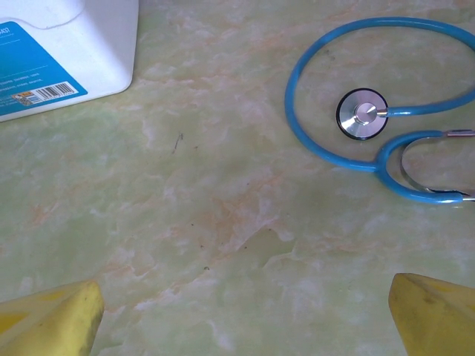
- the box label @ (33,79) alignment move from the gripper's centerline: 0.226 meters to the left / 0.040 meters up.
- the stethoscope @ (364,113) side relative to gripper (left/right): Right.
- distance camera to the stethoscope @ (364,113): 0.250 meters.
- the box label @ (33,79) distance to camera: 0.311 meters.
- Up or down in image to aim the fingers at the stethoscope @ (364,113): Up.
